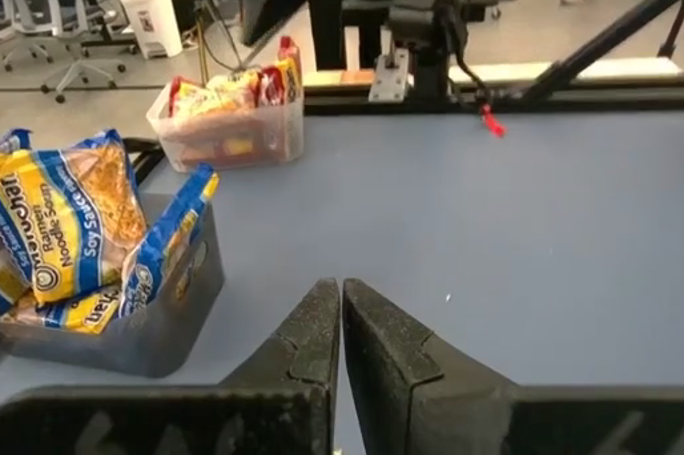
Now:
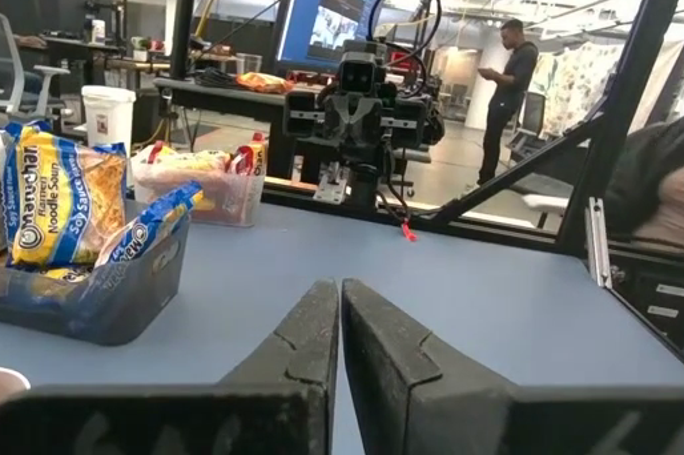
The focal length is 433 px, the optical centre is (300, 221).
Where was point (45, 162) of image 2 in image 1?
[32, 187]
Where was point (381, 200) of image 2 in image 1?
[454, 82]
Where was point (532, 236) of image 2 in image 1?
[676, 89]
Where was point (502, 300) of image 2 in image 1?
[632, 214]
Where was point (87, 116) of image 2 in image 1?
[129, 16]
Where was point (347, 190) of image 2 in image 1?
[410, 80]
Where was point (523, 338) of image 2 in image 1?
[667, 279]
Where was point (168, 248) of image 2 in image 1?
[191, 259]
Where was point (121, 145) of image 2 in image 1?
[113, 133]
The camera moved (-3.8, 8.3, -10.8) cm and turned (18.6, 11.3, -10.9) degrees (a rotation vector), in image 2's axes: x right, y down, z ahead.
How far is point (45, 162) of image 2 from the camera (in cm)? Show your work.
In image 1: (32, 187)
Lens distortion: small
Corrected for the turn = (32, 187) rotated by (-18.6, -11.3, 10.9) degrees = (-108, 266)
Parallax in x = -108 - 45 = -153 px
Pixels from centre = -108 - 300 = -408 px
Depth = (focal length * move right - pixels from centre * move ahead) / parallax = (433 * (-3.8) - (-408) * (-10.8)) / (-153) = (-1645.4 - 4406.4) / (-153) = -6051.8 / (-153) = 39.6 cm
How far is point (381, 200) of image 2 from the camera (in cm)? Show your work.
In image 1: (454, 82)
Lens distortion: small
Corrected for the turn = (454, 82) rotated by (-18.6, -11.3, 10.9) degrees = (367, 251)
Parallax in y = 251 - 200 = 51 px
Pixels from centre = 251 - 221 = 30 px
Depth = (focal length * move down - pixels from centre * move ahead) / parallax = (433 * 8.3 - 30 * (-10.8)) / 51 = (3593.9 - (-324)) / 51 = 3917.9 / 51 = 76.8 cm
